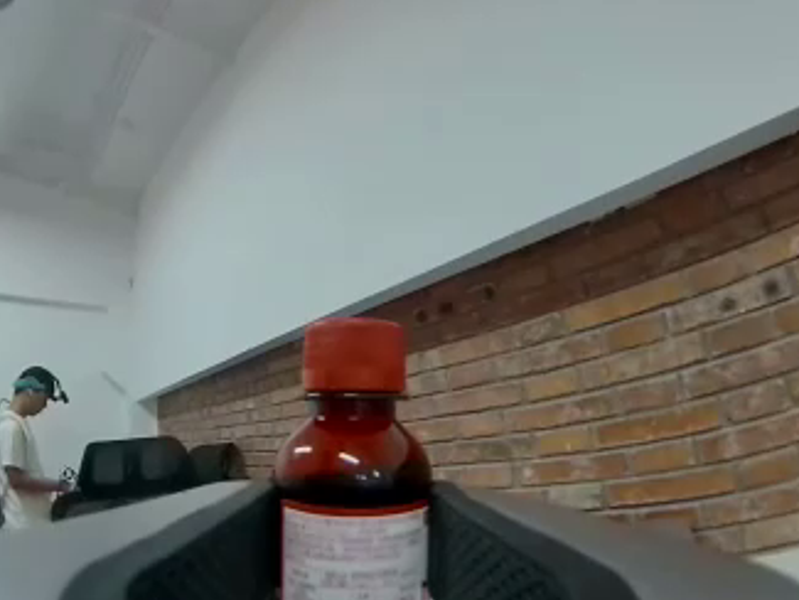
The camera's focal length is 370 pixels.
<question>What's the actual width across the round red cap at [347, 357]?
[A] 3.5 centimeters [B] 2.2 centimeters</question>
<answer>B</answer>
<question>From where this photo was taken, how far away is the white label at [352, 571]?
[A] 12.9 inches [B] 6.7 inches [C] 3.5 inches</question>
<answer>C</answer>
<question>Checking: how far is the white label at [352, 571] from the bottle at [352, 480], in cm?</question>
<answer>2.6 centimeters</answer>
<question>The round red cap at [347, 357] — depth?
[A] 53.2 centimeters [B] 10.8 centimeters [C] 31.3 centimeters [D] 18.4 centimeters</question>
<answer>B</answer>
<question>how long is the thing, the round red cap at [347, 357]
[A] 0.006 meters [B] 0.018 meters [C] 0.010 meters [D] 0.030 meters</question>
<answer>D</answer>
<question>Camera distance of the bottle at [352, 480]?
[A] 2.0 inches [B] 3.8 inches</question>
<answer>B</answer>
